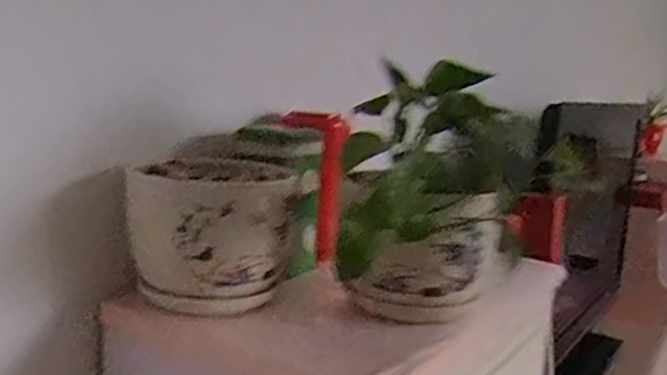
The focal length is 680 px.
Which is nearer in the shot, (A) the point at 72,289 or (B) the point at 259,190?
(B) the point at 259,190

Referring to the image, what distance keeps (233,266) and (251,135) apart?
0.19 metres

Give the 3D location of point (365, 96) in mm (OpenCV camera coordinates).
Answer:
(34, -98, 731)

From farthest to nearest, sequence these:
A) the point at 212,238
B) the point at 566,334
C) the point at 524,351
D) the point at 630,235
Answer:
the point at 566,334 > the point at 630,235 > the point at 524,351 > the point at 212,238

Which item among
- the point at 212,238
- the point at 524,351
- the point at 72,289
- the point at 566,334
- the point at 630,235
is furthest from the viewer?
the point at 566,334

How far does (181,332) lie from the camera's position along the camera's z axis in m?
0.68

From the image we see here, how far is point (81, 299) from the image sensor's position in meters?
0.70

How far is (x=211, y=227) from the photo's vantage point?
0.61 m

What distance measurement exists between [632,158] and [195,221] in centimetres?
205.0

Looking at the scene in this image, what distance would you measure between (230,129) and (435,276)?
11.54 inches

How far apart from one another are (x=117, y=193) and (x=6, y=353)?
256 millimetres

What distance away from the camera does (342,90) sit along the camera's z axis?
2.496ft

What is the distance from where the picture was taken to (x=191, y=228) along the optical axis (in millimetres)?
623

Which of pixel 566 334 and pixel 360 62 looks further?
pixel 566 334

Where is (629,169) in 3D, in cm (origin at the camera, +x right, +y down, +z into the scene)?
(103.0, -6.3, 237.7)

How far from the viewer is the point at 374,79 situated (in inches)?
27.87

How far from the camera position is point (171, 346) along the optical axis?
2.262ft

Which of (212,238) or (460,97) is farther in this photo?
(460,97)

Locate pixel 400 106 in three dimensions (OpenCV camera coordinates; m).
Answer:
(0.070, -0.085, 0.713)

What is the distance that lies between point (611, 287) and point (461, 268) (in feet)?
5.18

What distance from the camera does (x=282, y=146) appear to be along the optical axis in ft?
2.51

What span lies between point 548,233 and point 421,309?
0.62 meters

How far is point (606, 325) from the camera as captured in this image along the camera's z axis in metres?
2.06
